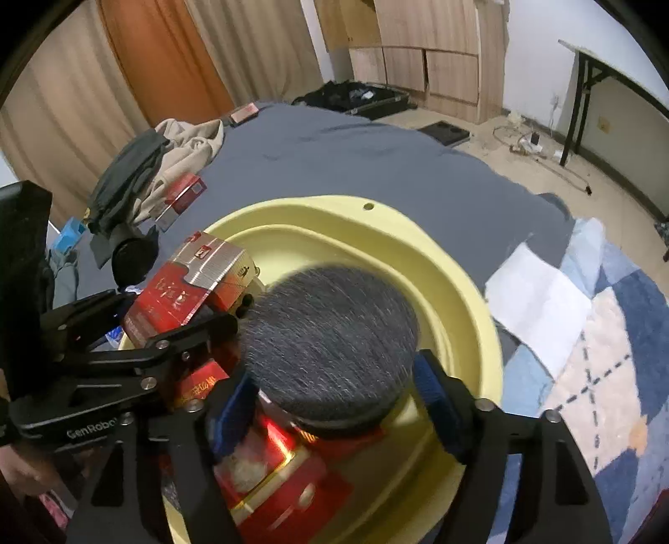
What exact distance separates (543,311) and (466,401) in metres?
0.141

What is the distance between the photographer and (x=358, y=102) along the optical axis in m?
1.315

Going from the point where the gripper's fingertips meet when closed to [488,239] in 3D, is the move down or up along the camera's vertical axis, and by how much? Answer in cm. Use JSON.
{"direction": "up", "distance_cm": 7.7}

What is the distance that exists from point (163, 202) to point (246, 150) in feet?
0.555

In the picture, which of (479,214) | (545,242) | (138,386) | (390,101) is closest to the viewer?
(138,386)

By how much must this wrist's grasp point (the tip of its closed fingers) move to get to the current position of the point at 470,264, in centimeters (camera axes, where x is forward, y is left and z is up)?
(6.3, -10.9, 5.4)

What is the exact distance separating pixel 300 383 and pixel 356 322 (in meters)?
0.027

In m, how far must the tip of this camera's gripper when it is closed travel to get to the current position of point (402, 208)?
0.173

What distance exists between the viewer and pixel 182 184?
0.356 metres

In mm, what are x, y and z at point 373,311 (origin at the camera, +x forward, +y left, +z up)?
(90, -14, -9)

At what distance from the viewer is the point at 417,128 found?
1271mm

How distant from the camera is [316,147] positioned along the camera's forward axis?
0.346 meters

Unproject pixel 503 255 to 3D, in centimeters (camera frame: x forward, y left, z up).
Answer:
(18.7, -14.3, 2.6)

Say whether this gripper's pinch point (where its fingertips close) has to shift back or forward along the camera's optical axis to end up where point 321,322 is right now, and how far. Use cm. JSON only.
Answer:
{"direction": "back", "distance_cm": 4.0}

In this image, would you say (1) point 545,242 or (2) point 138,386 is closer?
(2) point 138,386

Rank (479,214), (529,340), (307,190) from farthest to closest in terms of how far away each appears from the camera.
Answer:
(307,190) → (479,214) → (529,340)

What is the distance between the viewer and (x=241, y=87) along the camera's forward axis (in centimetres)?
126.9

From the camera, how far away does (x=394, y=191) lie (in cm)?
25.8

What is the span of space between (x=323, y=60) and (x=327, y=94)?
1.423 ft

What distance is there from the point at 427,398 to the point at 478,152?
1410mm

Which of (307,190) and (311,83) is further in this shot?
(311,83)

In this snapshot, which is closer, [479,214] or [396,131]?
[479,214]

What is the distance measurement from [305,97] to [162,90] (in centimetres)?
100.8

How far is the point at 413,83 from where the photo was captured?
1.326 metres

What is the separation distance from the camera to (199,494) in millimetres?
39

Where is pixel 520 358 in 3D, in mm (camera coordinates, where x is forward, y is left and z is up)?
(144, -130, -51)

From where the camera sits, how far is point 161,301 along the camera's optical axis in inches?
5.36
